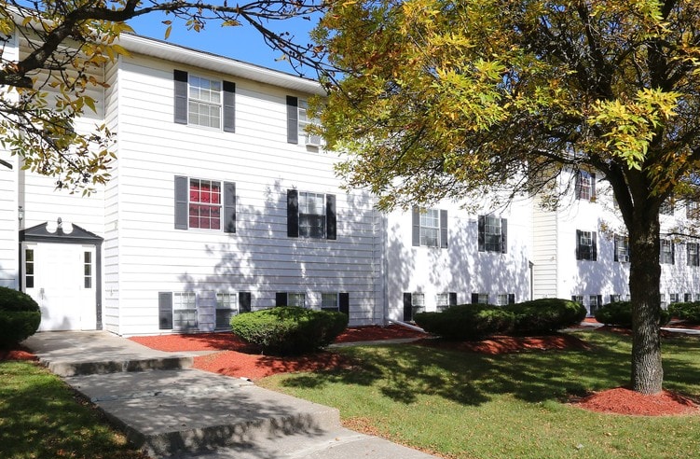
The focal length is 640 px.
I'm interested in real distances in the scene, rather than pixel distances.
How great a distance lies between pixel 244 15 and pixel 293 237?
1267 cm

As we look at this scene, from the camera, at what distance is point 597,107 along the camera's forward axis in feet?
20.9

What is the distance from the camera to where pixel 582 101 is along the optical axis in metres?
7.38

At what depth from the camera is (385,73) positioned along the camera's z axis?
6266mm

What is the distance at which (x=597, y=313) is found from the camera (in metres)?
21.6

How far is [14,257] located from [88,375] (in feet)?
15.0

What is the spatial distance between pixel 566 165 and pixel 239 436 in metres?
6.02

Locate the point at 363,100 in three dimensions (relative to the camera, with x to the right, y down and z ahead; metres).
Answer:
(0.16, -1.52, 7.54)

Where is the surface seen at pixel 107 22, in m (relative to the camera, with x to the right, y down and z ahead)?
(-2.24, -1.91, 5.72)

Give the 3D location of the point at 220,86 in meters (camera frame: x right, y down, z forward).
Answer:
(-3.32, -3.66, 16.08)

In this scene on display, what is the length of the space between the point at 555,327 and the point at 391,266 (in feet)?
15.7

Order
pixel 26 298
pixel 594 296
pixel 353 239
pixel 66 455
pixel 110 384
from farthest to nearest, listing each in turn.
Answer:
pixel 594 296, pixel 353 239, pixel 26 298, pixel 110 384, pixel 66 455

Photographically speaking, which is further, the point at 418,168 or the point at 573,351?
the point at 573,351

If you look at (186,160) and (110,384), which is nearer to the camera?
(110,384)

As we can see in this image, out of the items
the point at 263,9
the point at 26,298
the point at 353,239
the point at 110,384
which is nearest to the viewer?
the point at 263,9

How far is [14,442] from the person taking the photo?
19.5 ft

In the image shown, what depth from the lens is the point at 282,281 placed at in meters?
16.9

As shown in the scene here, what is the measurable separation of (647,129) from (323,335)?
23.7 feet

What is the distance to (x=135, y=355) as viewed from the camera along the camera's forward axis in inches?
436

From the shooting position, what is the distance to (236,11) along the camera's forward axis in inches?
180

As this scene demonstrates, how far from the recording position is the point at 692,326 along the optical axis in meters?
24.6

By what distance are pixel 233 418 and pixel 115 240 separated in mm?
8652

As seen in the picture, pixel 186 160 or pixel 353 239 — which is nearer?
pixel 186 160
